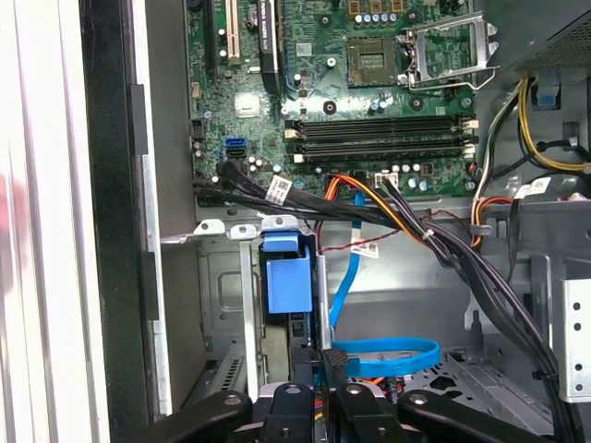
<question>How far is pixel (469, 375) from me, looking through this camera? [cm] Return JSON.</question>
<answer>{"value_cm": 28.1}</answer>
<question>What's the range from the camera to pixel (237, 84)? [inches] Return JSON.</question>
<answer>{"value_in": 12.3}</answer>
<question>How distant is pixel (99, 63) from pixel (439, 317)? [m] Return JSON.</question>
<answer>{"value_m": 0.322}</answer>
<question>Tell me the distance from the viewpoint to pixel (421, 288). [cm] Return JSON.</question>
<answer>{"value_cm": 33.6}</answer>
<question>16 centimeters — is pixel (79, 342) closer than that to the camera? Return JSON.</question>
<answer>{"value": false}</answer>
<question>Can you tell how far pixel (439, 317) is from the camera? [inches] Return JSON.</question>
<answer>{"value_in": 13.2}</answer>
